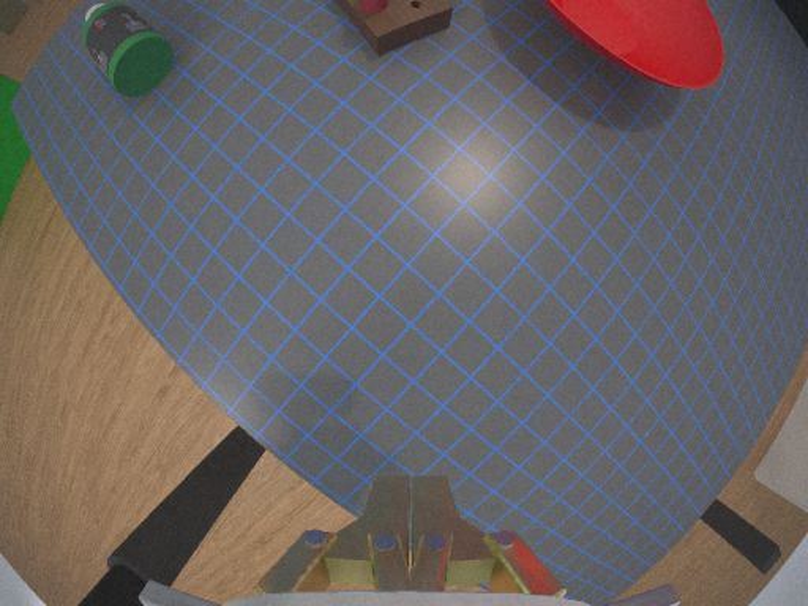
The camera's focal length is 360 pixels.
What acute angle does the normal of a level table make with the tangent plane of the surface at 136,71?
0°

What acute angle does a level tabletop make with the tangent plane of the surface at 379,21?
1°

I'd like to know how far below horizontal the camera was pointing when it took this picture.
85°

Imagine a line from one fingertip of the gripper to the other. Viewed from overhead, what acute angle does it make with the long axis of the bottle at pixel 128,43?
45°

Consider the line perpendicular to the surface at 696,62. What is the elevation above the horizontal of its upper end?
41°

